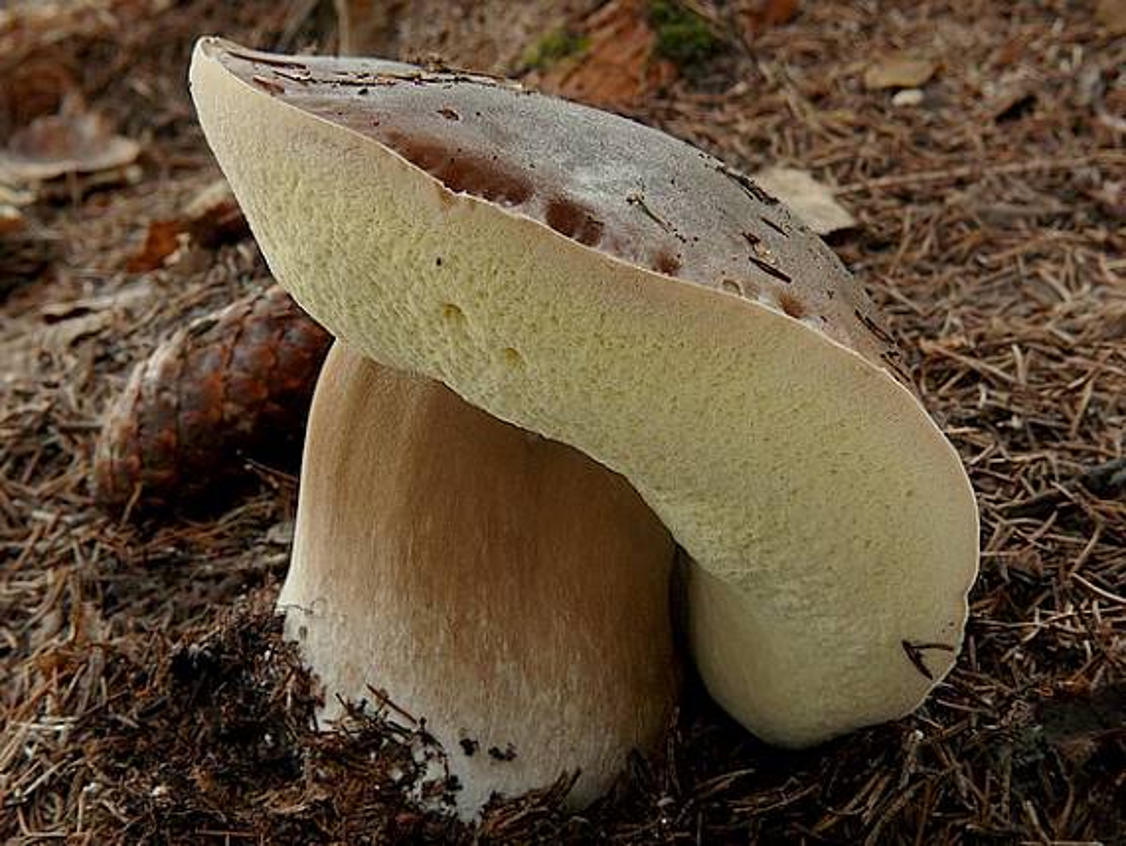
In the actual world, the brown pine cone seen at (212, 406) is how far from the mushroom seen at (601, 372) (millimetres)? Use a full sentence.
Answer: In the real scene, the brown pine cone seen at (212, 406) and the mushroom seen at (601, 372) are separated by 168 mm, point to point.
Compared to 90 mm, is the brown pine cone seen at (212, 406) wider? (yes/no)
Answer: No
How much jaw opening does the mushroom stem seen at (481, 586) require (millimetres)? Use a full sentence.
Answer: In reality, the mushroom stem seen at (481, 586) is 75 mm wide.
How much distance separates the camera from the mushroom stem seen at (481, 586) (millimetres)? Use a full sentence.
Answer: From where the picture was taken, the mushroom stem seen at (481, 586) is about 357 mm away.
